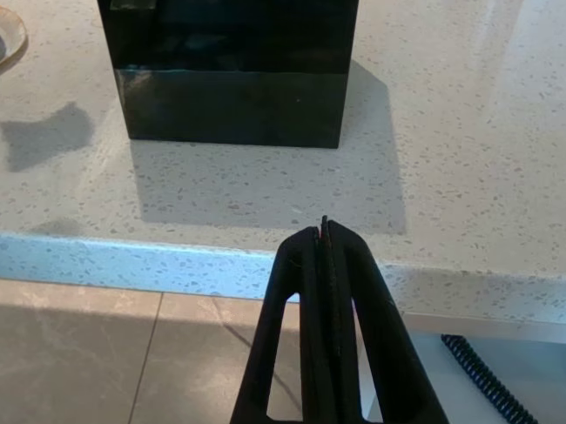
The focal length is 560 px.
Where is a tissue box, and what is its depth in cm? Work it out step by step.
Position in the image: (231, 45)
Edges: (108, 49), (352, 49)
Size in the image = 352 - 108 = 244 px
Real size ~ 12.4 cm
Depth = focal length * real size / size in the image = 560 * 12.4 / 244 = 28.5 cm
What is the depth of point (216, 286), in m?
0.31
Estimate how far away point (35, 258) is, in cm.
30.7
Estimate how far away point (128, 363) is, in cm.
121.5
